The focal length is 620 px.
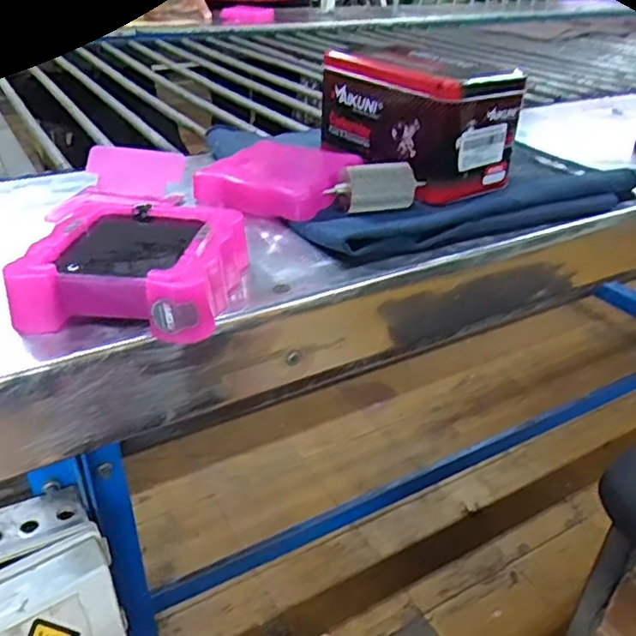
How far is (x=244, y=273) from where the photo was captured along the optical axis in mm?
400

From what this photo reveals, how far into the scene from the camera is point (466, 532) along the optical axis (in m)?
1.10

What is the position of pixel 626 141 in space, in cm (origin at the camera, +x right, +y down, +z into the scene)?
(33.6, -19.2, 67.8)

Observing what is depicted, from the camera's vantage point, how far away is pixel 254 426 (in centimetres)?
138.4

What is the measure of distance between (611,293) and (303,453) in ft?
3.26

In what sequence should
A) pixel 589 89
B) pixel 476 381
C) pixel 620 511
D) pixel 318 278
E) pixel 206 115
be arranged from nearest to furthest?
pixel 318 278 < pixel 620 511 < pixel 206 115 < pixel 589 89 < pixel 476 381

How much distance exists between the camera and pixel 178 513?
1161 millimetres

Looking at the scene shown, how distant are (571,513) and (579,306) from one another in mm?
787

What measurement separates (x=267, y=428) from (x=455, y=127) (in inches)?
41.11

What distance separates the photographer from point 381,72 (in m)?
0.49

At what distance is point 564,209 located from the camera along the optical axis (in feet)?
1.59

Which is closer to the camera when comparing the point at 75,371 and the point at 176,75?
the point at 75,371

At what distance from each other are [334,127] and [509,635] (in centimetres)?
82.3

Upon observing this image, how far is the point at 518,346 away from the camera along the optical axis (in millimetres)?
1513

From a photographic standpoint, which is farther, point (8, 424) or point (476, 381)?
point (476, 381)

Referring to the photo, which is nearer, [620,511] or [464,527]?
[620,511]

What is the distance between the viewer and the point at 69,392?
0.32 meters

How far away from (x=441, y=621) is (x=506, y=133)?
2.684ft

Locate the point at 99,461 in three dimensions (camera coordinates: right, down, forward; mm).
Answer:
(-248, 162, 702)

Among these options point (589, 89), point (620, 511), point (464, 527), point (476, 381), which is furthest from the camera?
point (476, 381)

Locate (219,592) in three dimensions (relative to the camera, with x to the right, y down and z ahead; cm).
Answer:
(-16.4, 45.5, 102.9)

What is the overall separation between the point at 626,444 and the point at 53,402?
1156 mm

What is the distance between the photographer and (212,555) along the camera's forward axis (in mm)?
1146
